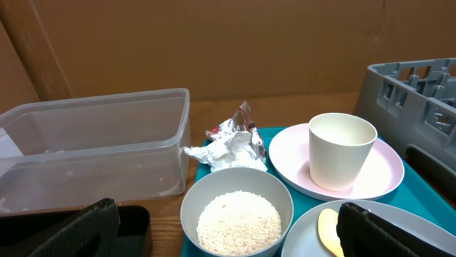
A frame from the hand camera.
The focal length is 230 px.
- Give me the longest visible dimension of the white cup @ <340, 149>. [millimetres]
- 103 millimetres
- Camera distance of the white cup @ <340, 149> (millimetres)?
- 258 millimetres
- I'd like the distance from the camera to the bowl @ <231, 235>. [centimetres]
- 25.5 centimetres
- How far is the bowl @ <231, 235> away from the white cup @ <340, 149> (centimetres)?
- 15.5 centimetres
